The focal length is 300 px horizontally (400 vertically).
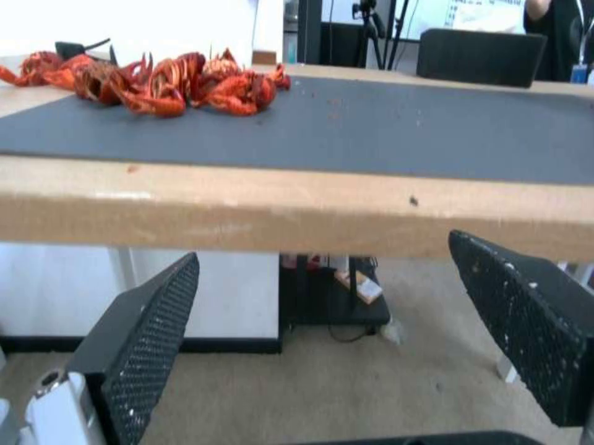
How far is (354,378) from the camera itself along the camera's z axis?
1.08 metres

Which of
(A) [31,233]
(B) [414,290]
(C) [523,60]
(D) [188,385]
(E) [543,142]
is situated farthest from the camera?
(B) [414,290]

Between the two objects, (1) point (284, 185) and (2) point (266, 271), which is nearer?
(1) point (284, 185)

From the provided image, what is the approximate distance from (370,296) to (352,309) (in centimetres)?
9.0

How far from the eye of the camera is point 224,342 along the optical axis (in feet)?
3.66

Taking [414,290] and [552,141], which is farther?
[414,290]

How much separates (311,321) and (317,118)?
37.48 inches

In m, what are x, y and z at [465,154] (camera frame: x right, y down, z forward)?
(0.139, -0.046, 0.252)

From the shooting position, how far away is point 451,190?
7.53 inches

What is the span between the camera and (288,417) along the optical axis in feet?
3.14

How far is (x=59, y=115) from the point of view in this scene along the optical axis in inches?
10.17

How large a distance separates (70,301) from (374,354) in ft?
3.74

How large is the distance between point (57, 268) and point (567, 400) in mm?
1325

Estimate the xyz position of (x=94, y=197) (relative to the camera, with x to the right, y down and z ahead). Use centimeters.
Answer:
(-10.6, -1.1, 15.3)

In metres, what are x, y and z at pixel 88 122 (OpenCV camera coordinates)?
(-0.177, -0.065, 0.247)

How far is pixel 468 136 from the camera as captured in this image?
297 millimetres

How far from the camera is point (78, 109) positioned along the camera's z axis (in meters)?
0.28

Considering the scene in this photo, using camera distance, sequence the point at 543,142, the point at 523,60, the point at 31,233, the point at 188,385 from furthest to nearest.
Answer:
the point at 188,385
the point at 523,60
the point at 543,142
the point at 31,233

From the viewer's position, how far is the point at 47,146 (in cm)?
19.6

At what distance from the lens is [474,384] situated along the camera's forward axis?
43.07 inches

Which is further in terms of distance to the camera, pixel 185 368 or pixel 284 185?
pixel 185 368

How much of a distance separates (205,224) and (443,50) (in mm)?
708

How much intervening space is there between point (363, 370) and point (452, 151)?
38.13 inches
